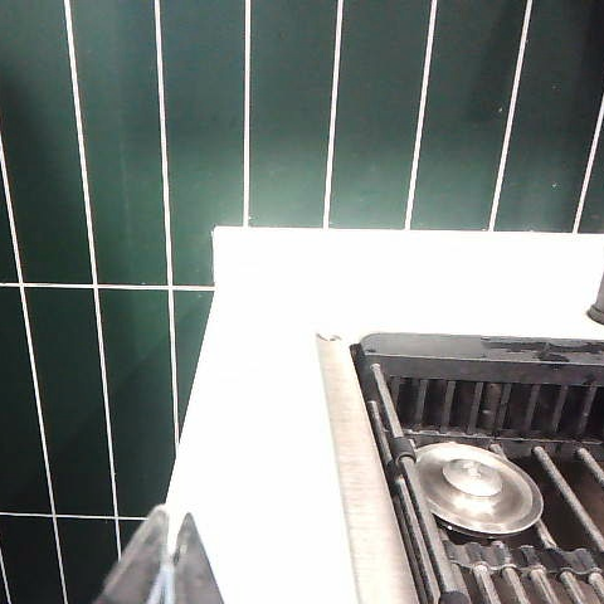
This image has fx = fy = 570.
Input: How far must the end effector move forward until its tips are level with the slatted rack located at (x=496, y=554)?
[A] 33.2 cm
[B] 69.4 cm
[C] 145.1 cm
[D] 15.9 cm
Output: [D] 15.9 cm
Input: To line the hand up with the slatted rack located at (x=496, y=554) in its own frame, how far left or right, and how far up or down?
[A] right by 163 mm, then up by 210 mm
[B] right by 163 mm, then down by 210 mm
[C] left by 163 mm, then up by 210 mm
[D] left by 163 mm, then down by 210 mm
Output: [B] right by 163 mm, then down by 210 mm
